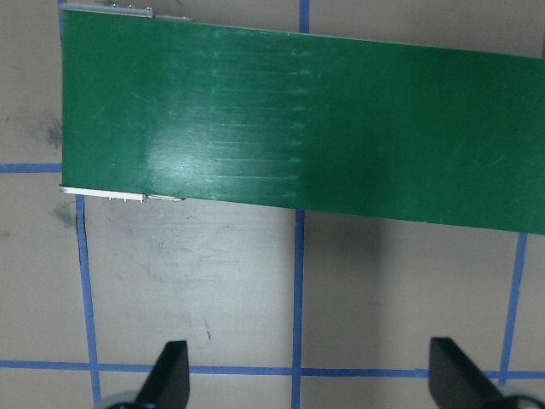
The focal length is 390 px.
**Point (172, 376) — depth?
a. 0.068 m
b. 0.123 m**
b

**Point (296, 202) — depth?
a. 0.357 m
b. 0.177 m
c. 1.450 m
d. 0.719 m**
a

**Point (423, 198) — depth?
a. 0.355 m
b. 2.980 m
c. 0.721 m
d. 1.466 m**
a

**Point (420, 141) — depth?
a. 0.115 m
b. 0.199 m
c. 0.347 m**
c

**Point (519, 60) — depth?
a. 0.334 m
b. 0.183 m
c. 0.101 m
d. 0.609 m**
a

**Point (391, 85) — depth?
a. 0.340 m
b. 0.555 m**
a

